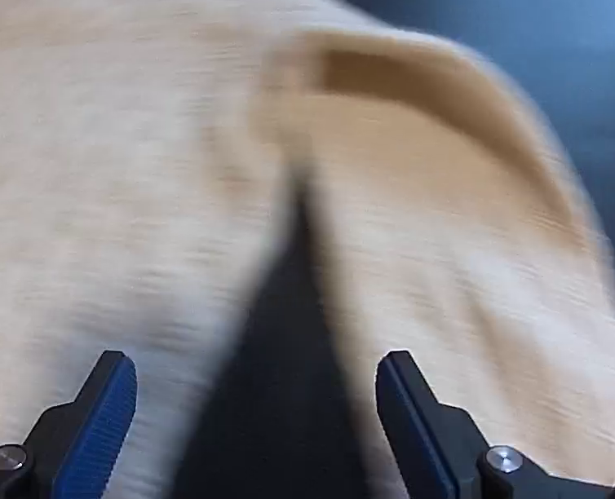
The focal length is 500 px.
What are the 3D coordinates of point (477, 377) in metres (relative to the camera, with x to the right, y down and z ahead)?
(0.052, 0.039, 0.143)

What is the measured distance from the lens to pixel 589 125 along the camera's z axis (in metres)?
0.212

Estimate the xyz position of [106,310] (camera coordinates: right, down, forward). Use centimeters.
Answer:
(-6.8, 2.1, 16.0)

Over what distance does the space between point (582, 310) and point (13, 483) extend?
0.171 m

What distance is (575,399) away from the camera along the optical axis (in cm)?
14.0

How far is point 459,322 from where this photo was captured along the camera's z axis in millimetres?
152

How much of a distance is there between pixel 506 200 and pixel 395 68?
0.226ft

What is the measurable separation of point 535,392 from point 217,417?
0.098m

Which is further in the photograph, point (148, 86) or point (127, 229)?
point (148, 86)

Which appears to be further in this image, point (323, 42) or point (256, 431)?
point (323, 42)

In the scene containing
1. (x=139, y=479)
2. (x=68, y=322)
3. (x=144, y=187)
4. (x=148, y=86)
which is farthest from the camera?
(x=148, y=86)

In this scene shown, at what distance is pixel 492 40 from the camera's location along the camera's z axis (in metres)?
0.245

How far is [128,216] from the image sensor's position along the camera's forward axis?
0.590 feet

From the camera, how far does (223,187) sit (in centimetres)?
18.4

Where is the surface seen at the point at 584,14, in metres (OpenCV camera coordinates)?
(0.182, -0.146, 0.260)

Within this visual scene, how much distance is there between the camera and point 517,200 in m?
0.176

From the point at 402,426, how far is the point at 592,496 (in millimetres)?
41

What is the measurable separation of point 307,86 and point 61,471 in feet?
0.559

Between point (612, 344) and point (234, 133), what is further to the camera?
point (234, 133)

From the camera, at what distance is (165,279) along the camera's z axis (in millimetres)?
166

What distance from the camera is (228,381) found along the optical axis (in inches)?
5.91

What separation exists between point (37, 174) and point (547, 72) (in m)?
0.256

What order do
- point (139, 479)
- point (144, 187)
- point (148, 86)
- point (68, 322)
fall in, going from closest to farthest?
1. point (139, 479)
2. point (68, 322)
3. point (144, 187)
4. point (148, 86)
